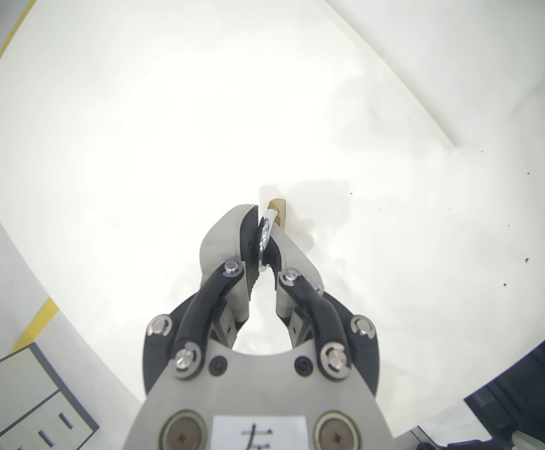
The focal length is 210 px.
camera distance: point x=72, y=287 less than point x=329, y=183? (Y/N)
N
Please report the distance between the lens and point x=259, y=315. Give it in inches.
about 7.6 inches
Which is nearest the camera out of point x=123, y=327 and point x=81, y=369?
point x=123, y=327
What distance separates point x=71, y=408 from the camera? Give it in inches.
about 47.1 inches
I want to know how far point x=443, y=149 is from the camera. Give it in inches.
about 5.8 inches
